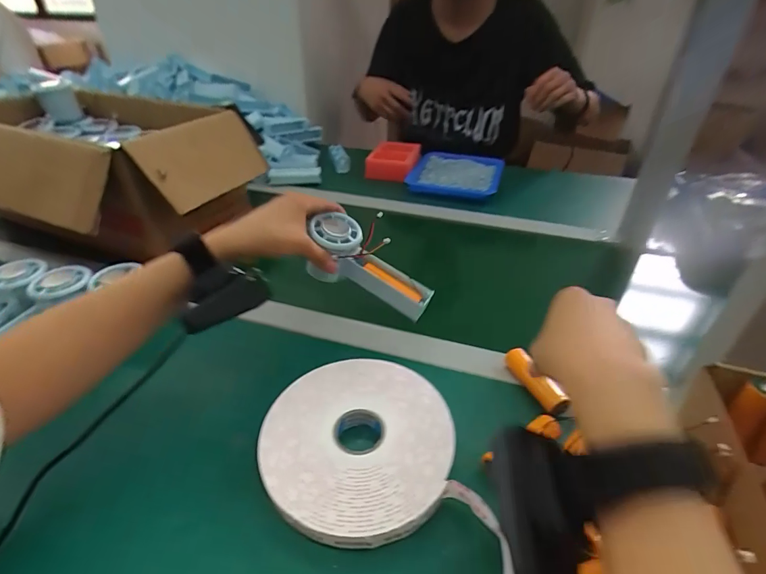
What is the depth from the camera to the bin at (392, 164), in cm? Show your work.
Edges: (365, 162), (417, 162)
True span across the line of sight ≈ 11.4 cm
Span in the image = 417 - 365 = 52 px
Focal length ≈ 400 px
Distance from the camera = focal length × true span / span in the image = 400 × 11.4 / 52 = 87.7 cm
